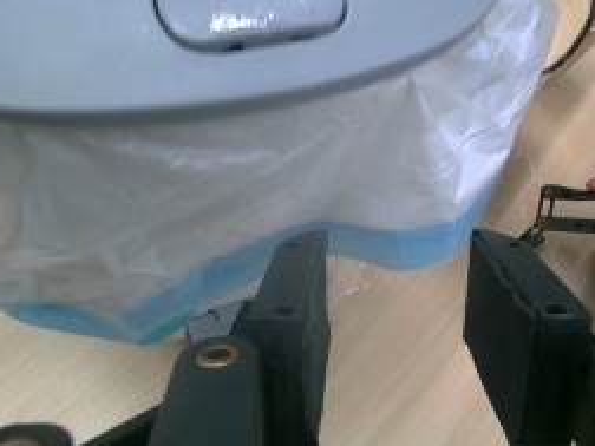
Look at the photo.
Checking: how far is the spot at pixel (558,36) from my camera right now, in centimetres? Tell me briefly. Around 31.8 cm.
The spot at pixel (556,107) vs the spot at pixel (138,286): how much deeper into the scene is the first, in centimetres? Tell me briefly. My estimate is 28.9 cm.
Range to the spot at pixel (133,53), in centimetres? Tell me briefly. Somewhere near 10.8 cm.
Estimate depth: the spot at pixel (452,119). Give it in centimetres. Tell me briefly. Approximately 14.2 cm.
